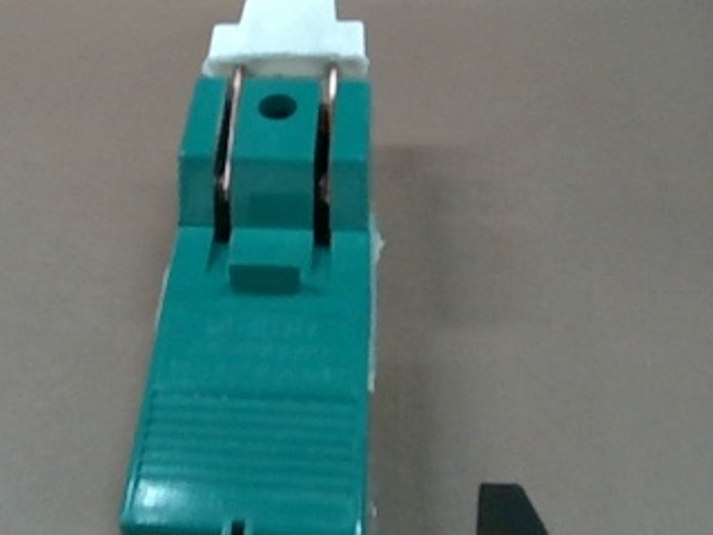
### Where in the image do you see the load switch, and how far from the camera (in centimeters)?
column 259, row 335, 17 cm

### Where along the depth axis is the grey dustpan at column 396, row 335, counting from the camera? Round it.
not in this picture

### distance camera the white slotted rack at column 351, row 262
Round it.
not in this picture

